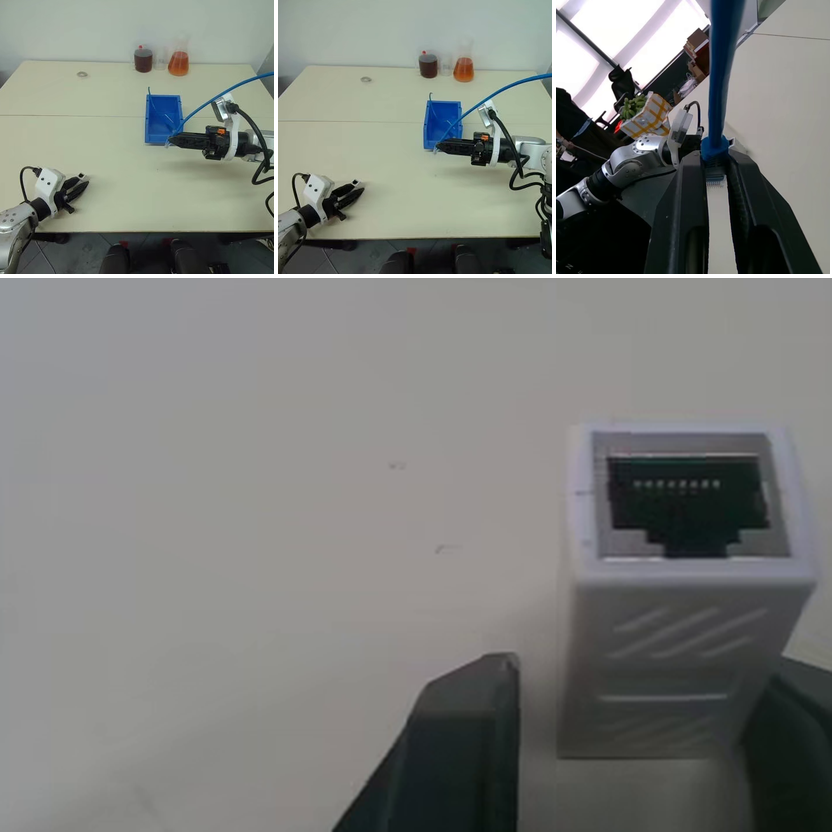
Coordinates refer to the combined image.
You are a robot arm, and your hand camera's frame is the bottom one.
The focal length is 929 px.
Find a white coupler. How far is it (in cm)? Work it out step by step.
Position in the image: (685, 592)
Opposite edges: (573, 588), (808, 598)
Size in pixels = √((808 - 573)² + (598 - 588)²) = 235 px
Actual size ≈ 2.0 cm
Distance from the camera = focal length × actual size / size in pixels = 929 × 2.0 / 235 = 7.9 cm
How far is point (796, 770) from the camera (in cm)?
8.1
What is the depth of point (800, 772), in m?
0.079
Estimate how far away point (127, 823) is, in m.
0.094
